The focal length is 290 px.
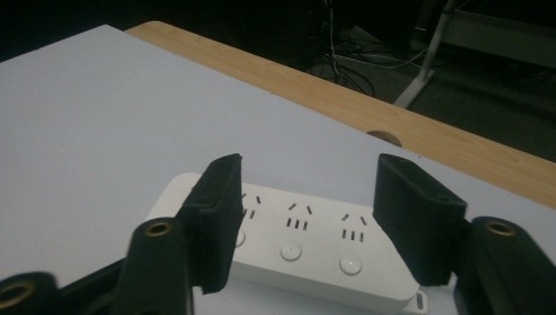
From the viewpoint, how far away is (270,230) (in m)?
0.211

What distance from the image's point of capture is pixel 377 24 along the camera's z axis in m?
1.607

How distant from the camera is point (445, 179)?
285 millimetres

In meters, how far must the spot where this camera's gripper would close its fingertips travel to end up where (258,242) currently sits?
0.110

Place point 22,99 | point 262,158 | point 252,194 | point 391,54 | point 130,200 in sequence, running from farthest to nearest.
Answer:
point 391,54 > point 22,99 > point 262,158 > point 130,200 > point 252,194

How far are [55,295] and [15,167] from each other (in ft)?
1.098

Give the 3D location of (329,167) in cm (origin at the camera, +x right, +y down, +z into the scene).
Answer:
(5.4, 1.1, 29.6)

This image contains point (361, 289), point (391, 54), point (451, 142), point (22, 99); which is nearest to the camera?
point (361, 289)

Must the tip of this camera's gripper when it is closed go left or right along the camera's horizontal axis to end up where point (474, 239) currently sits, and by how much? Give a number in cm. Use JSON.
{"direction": "right", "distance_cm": 3.5}

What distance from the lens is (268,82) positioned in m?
0.436

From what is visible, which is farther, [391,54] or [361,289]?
[391,54]

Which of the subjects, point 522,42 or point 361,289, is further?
point 522,42

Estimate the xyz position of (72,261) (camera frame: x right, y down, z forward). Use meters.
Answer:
(-0.164, 0.084, 0.227)

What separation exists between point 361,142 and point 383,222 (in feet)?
0.777

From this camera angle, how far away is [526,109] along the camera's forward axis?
4.926ft

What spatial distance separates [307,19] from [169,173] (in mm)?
1574

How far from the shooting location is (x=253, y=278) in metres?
0.208

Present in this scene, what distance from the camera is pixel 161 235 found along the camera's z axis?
0.063 metres

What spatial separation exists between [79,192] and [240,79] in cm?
26.3

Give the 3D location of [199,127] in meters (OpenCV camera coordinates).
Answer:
(-0.092, -0.035, 0.339)

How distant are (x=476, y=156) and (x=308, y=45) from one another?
5.054 feet

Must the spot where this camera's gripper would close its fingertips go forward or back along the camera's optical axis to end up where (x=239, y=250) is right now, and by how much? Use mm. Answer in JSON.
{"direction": "forward", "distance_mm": 88}

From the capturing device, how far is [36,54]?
465 mm

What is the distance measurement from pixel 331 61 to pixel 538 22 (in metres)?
0.992

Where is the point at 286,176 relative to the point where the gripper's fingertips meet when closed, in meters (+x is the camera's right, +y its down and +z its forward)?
(0.000, 0.013, 0.176)

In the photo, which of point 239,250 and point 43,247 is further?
point 43,247

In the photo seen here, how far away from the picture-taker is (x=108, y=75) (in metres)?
0.420
